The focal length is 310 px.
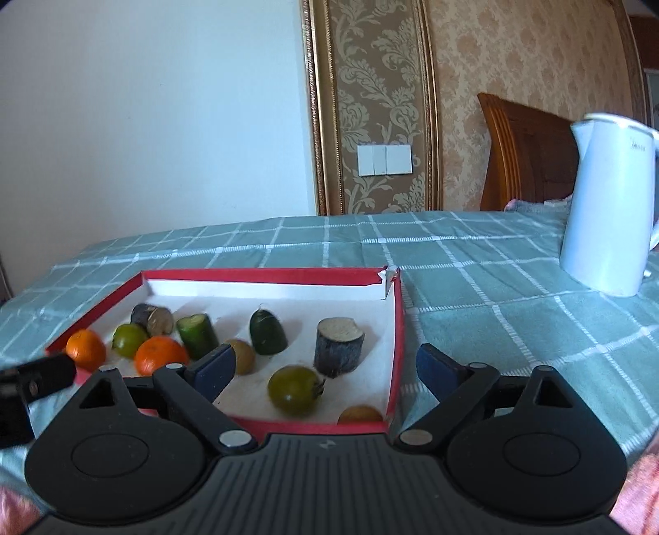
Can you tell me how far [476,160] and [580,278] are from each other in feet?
2.670

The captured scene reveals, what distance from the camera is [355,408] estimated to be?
16.5 centimetres

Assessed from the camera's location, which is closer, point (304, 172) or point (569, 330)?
point (569, 330)

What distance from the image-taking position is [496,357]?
8.69 inches

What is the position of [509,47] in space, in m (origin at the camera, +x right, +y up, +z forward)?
(0.744, 0.924, 0.826)

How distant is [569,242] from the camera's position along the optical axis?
33.2cm

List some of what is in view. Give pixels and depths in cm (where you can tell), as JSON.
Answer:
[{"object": "brownish fruit", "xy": [360, 413], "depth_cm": 16.0}, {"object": "white kettle", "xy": [605, 214]}]

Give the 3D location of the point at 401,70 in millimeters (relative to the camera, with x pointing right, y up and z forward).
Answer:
(221, 600, 746)

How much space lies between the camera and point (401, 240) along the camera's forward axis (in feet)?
1.557

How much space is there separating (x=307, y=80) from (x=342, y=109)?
12.6 centimetres

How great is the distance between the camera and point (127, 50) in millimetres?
584

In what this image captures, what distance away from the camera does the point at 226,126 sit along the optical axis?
77.0cm

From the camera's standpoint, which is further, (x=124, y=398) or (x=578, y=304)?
(x=578, y=304)

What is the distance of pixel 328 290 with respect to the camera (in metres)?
0.317

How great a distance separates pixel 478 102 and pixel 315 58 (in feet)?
2.033

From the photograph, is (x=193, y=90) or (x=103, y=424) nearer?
(x=103, y=424)

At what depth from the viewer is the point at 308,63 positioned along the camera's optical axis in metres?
0.672

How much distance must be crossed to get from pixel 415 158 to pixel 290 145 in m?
0.376
